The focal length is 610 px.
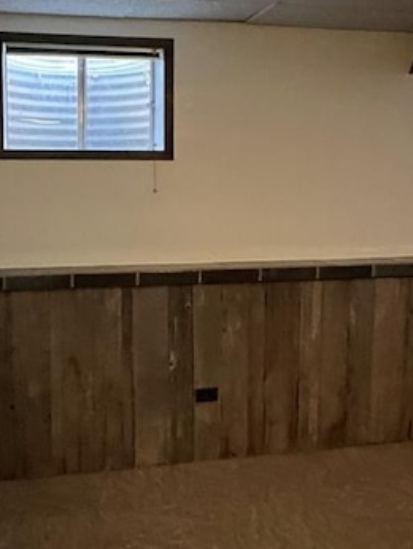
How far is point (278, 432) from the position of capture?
3426 mm

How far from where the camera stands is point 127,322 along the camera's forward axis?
306 centimetres

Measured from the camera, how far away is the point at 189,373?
3.21 m

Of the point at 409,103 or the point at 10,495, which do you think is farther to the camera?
the point at 409,103

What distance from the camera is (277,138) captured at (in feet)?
11.1

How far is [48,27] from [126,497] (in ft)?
7.55

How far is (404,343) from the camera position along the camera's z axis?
3.60 metres

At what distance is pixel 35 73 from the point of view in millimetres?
2962

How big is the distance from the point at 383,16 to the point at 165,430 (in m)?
2.38

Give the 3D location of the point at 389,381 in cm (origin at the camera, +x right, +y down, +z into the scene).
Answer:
(98, 57, 361)

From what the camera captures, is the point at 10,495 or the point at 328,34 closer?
the point at 10,495

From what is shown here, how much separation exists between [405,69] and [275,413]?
2057mm

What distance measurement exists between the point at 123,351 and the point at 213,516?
85cm

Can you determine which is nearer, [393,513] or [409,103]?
[393,513]

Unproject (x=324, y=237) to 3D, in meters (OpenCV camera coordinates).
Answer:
(0.64, -0.22, 3.53)

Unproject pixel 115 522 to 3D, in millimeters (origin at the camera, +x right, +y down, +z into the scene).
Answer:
(-406, 1047, 2657)

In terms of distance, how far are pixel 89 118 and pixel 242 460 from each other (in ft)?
6.43

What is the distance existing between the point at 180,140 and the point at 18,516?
77.5 inches

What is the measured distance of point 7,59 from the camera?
289 centimetres

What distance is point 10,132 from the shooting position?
2932 millimetres

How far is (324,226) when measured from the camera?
3.53 m
